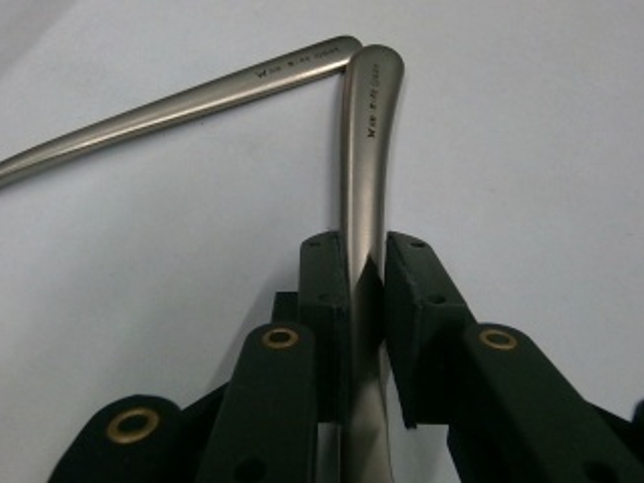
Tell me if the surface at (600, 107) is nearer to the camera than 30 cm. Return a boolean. True
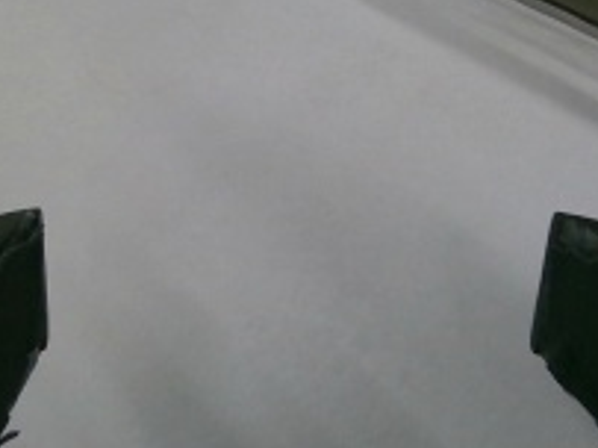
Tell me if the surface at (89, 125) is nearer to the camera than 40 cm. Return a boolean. True
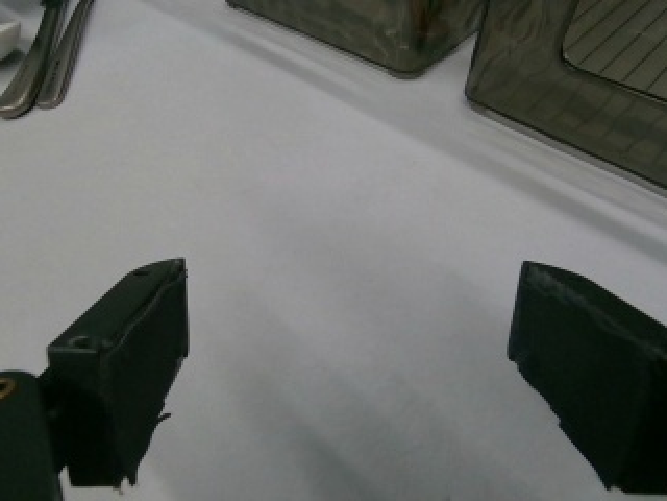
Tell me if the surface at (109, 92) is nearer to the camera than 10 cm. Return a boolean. False
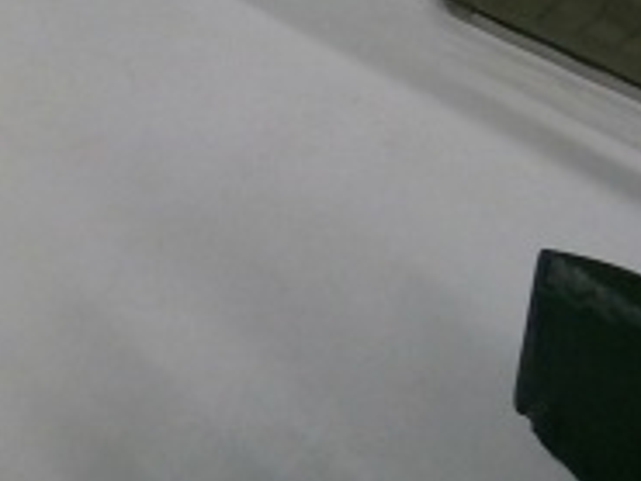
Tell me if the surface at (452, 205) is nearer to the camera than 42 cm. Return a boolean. True
